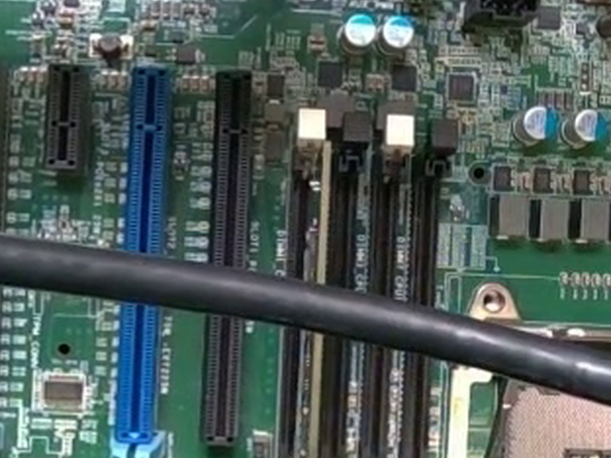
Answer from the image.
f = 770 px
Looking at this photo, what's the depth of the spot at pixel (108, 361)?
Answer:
That's 7.5 inches.
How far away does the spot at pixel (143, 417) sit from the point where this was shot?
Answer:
7.2 inches, roughly.
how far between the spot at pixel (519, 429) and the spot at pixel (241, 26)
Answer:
It's about 4.9 inches.
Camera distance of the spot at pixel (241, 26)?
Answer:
Close to 7.7 inches.
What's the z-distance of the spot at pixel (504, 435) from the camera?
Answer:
Close to 7.8 inches.
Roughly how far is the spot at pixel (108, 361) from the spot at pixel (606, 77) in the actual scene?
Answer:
That's roughly 5.8 inches.
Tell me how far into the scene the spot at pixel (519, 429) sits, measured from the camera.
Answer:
7.8 inches or so.
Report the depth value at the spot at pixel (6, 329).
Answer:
It's roughly 7.4 inches from the lens.
